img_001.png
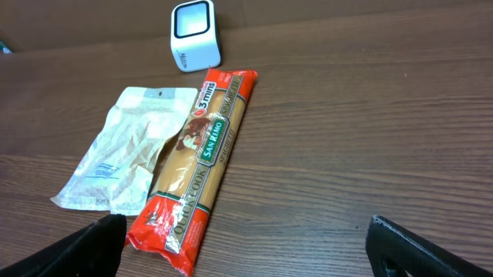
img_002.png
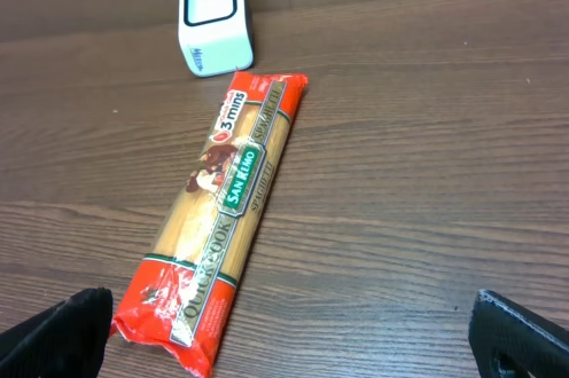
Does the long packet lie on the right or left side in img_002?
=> Left
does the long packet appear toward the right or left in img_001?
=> Left
